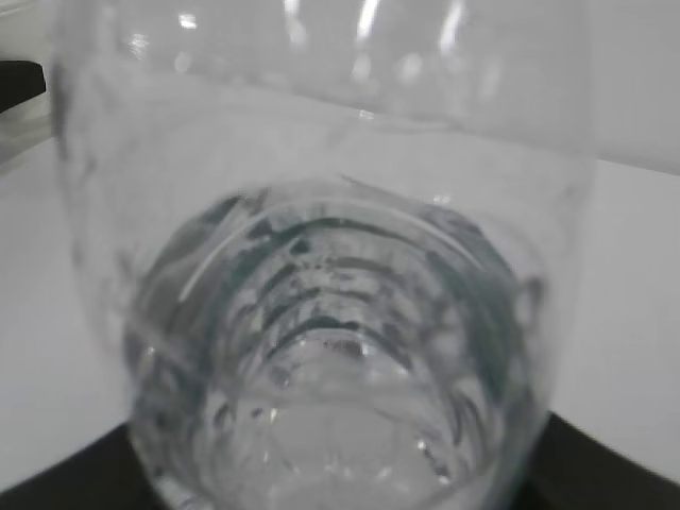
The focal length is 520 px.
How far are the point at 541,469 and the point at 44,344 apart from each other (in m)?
0.25

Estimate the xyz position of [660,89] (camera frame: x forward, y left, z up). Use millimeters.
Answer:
(406, -246, 113)

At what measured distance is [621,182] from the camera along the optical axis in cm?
40.9

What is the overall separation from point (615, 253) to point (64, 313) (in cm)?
32.6

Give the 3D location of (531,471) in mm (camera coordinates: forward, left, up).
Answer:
(65, -24, -29)

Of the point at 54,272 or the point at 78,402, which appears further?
the point at 54,272

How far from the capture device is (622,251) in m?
0.34

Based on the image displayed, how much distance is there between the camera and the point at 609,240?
0.35 meters

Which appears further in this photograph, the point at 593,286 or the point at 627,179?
the point at 627,179

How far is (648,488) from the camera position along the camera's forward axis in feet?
0.20

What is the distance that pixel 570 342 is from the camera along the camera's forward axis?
274 mm

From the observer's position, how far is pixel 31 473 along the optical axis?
20.3 cm

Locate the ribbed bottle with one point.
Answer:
(330,213)

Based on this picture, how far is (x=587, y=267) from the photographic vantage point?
32.4cm

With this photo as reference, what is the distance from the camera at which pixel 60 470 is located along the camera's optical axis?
2.63 inches

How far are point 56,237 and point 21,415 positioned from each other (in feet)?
0.41

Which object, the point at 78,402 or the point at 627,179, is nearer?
the point at 78,402

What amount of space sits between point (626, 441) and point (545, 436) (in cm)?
19.2
